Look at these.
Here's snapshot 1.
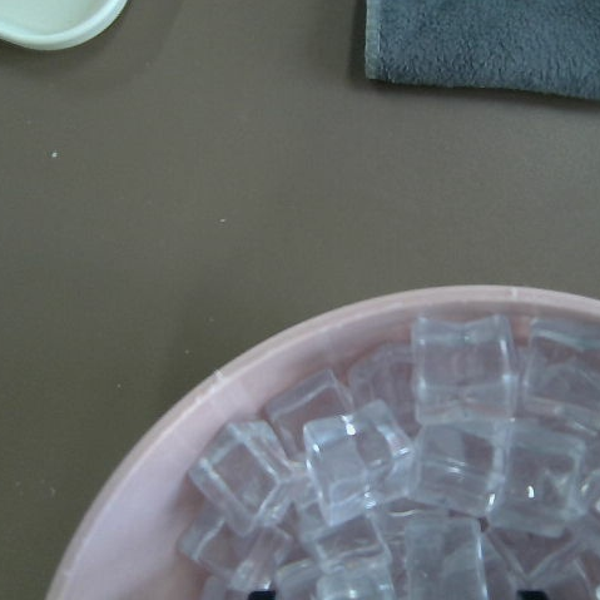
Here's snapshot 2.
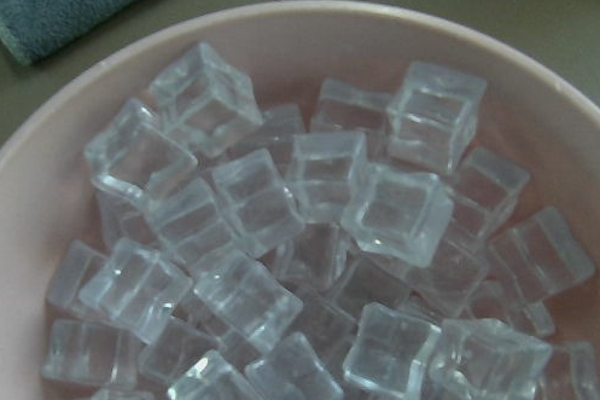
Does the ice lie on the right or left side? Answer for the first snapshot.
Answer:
Right.
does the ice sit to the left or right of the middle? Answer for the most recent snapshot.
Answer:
Left.
